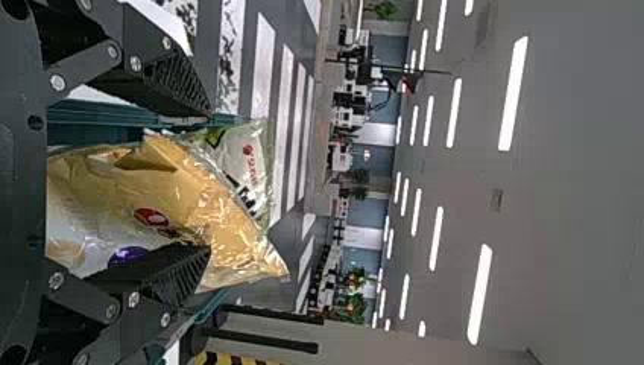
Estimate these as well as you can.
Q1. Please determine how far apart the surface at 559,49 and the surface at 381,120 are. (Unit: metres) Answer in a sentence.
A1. I get 11.81 m.

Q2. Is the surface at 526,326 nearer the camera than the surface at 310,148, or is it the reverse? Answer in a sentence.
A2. I'd say the surface at 526,326.

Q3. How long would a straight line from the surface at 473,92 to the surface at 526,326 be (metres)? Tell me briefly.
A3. Close to 3.58 m.

